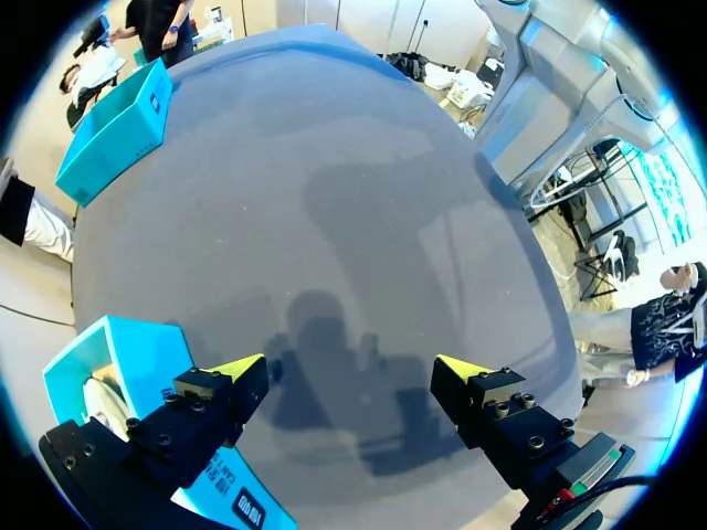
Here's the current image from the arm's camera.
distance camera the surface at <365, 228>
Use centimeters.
32.5 centimeters

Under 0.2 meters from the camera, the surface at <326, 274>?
no

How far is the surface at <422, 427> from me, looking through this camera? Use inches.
10.2 inches

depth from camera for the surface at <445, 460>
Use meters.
0.246 meters

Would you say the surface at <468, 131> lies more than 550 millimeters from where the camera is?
yes

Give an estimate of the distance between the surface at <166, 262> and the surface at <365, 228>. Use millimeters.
311 millimeters

